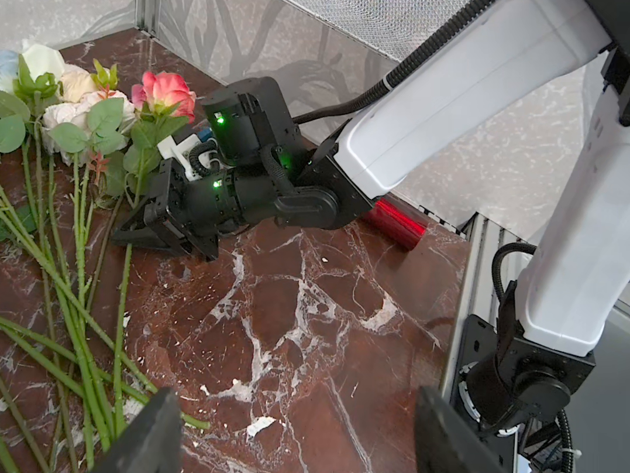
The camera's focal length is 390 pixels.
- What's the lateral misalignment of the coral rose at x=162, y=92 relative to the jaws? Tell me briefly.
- Should be 15.8 cm left.
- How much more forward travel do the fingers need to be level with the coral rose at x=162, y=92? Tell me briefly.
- 41.8 cm more.
